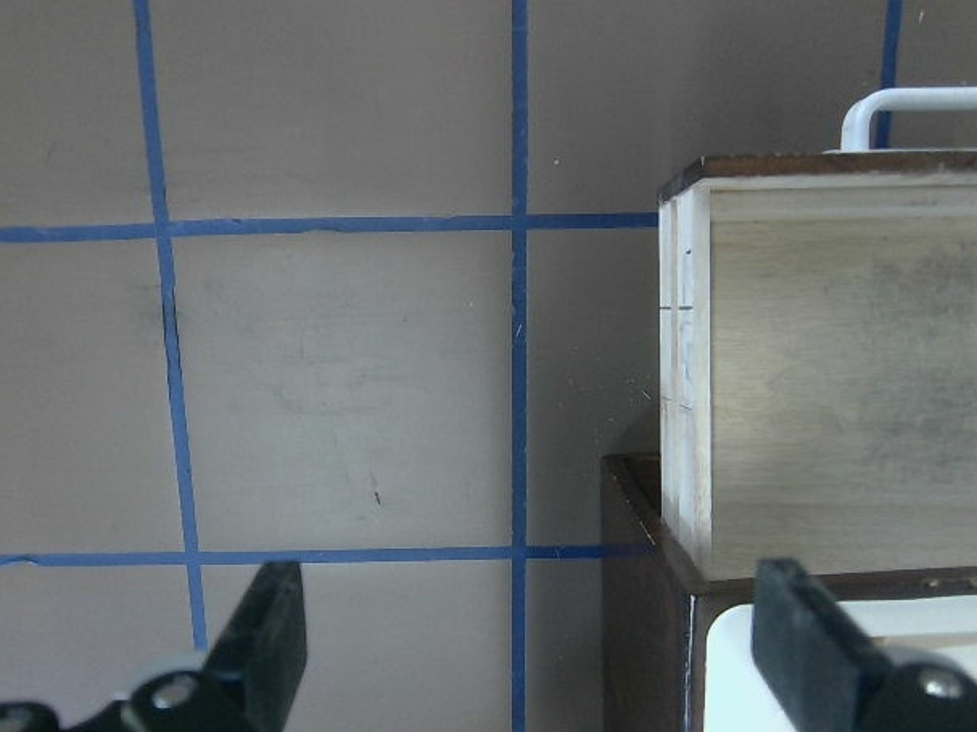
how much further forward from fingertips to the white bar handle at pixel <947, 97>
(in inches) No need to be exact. 9 in in the pointing direction.
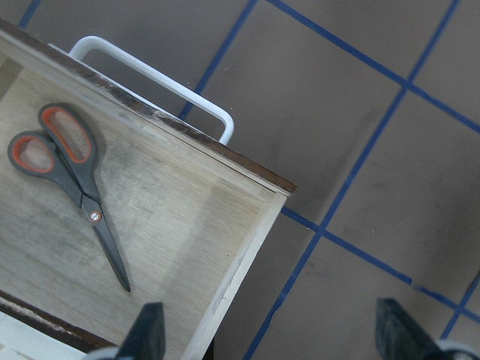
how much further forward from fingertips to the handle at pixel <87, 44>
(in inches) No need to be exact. 7 in in the pointing direction.
